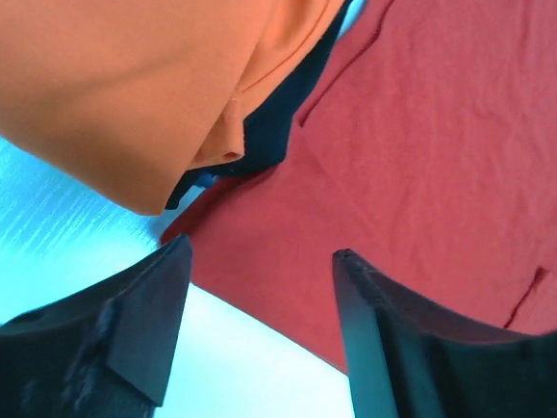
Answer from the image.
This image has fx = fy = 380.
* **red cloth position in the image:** (428,148)
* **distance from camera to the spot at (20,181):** 15 cm
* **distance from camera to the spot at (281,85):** 16 cm
